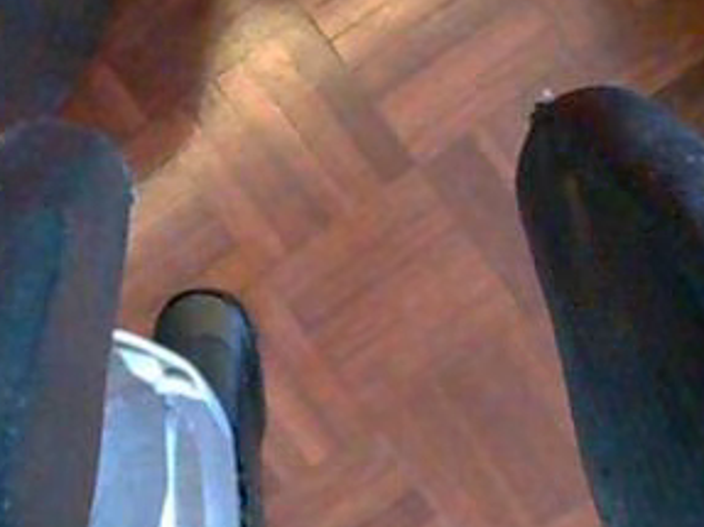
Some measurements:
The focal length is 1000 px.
* **depth at the spot at pixel (170, 180):** 63.9 cm.
* **which nearer the spot at pixel (631, 523) or the spot at pixel (325, 513):** The spot at pixel (631, 523).
* **the spot at pixel (312, 410) depth from viewpoint:** 64.7 cm.
* **the spot at pixel (386, 317) z distance from camera:** 64.3 cm.
* **the spot at pixel (344, 214) camera depth:** 63.9 cm.
